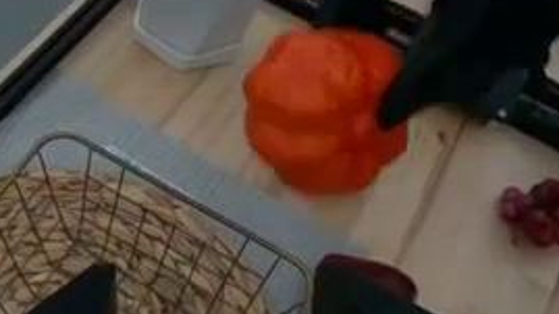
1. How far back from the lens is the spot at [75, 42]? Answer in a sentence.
The distance from the camera to the spot at [75, 42] is 27.4 inches.
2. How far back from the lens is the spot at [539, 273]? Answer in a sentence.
The distance from the camera to the spot at [539, 273] is 27.1 inches.
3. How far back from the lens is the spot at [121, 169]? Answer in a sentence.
The distance from the camera to the spot at [121, 169] is 24.6 inches.
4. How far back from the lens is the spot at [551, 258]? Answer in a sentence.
The distance from the camera to the spot at [551, 258] is 27.6 inches.
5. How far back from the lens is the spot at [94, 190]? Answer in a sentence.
The distance from the camera to the spot at [94, 190] is 23.5 inches.
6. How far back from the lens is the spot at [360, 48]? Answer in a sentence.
The distance from the camera to the spot at [360, 48] is 12.5 inches.
